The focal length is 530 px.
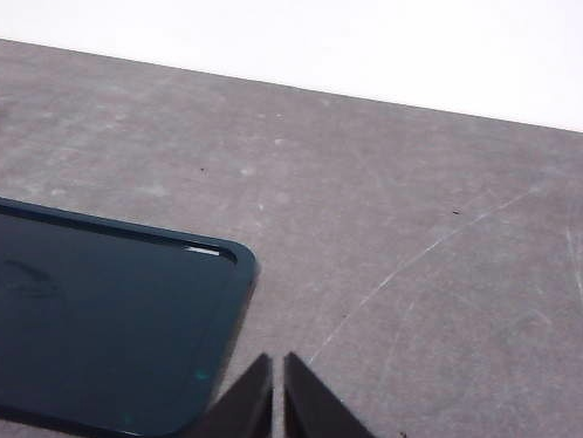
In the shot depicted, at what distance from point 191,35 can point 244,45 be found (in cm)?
7.0

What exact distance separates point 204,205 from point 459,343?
0.706 feet

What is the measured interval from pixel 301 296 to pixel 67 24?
22.73 inches

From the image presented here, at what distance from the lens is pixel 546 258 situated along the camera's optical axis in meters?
0.416

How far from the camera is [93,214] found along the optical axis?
0.382 meters

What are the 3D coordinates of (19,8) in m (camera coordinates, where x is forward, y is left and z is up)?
(0.709, 0.363, 0.280)

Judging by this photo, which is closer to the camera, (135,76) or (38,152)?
(38,152)

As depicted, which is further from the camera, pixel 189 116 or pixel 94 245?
pixel 189 116

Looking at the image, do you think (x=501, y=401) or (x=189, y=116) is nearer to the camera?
(x=501, y=401)

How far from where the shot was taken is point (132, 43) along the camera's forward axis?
2.344 feet

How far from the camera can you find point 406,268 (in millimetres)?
378

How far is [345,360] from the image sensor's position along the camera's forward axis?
0.955 ft

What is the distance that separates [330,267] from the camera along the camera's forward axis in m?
0.367

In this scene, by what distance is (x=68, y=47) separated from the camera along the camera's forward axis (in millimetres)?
729

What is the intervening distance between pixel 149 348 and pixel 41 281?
87mm

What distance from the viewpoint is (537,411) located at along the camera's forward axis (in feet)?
0.911

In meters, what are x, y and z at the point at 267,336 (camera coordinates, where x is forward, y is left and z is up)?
(0.299, 0.014, -0.067)
